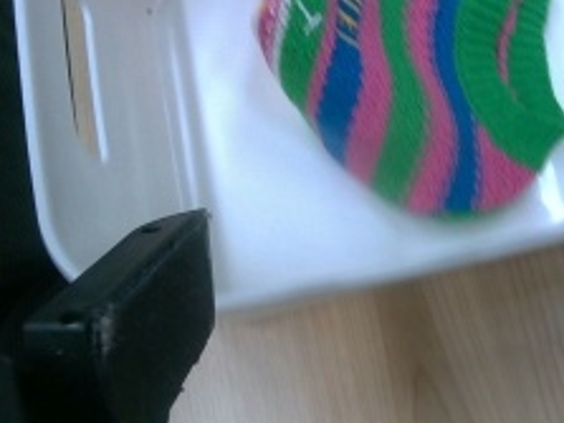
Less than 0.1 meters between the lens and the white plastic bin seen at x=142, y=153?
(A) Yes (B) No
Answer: (B) No
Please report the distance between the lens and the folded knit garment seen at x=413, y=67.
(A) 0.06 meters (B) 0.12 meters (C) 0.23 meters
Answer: (C) 0.23 meters
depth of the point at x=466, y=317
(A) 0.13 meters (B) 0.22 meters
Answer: (B) 0.22 meters
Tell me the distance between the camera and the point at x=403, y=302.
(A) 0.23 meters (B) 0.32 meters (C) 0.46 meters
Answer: (A) 0.23 meters
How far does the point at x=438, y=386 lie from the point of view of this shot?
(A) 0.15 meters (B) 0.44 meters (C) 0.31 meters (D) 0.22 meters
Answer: (D) 0.22 meters
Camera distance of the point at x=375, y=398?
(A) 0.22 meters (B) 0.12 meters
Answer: (A) 0.22 meters
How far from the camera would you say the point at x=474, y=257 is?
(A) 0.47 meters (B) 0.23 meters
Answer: (B) 0.23 meters
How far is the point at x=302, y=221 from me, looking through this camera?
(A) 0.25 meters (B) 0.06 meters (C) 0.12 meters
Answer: (A) 0.25 meters
